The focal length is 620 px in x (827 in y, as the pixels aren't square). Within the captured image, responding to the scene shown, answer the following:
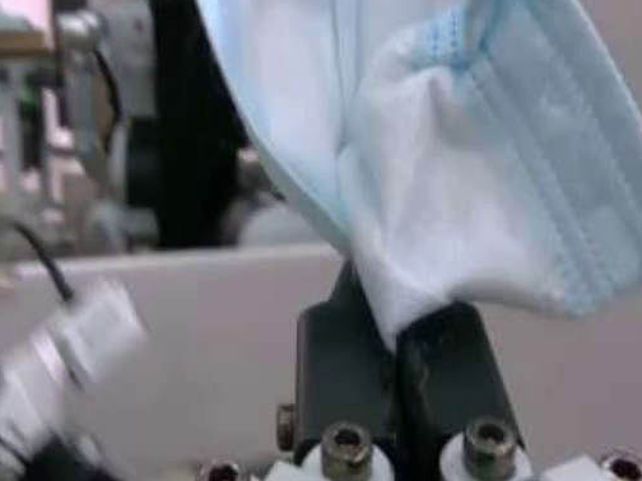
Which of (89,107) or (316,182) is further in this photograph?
(89,107)

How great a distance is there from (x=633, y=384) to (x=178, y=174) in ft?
5.24

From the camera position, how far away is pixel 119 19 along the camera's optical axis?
2.69 meters

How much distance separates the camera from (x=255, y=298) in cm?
75.0

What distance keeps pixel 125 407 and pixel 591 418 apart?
0.65 metres

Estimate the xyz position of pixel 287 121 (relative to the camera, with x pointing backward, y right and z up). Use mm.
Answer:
(-123, -7, 17)

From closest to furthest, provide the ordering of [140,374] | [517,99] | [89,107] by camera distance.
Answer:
1. [517,99]
2. [140,374]
3. [89,107]

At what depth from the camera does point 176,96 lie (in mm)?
2095

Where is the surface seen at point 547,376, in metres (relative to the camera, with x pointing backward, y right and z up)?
(-0.871, 0.320, -0.145)

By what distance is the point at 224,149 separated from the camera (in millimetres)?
2165

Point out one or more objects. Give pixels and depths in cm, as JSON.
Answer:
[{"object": "mask", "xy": [460, 88], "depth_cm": 11.8}]

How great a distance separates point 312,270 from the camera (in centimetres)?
76.4

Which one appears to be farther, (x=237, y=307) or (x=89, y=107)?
(x=89, y=107)

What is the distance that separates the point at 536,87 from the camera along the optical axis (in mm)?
116

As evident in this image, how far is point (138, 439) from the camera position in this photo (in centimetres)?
73.4

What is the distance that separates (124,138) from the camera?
2.62m

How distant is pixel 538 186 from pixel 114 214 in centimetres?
252.7
